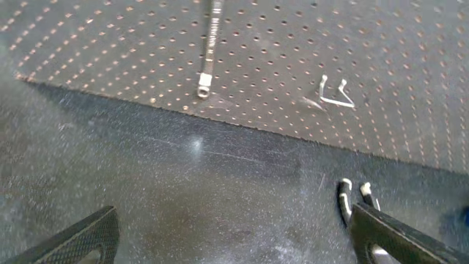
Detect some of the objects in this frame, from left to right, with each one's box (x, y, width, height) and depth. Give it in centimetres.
- perforated dark metal sheet: [0, 0, 469, 172], 31.4 cm
- black cable with white tip: [197, 0, 28, 99], 33.6 cm
- black cable with white tip: [360, 182, 20, 28], 36.9 cm

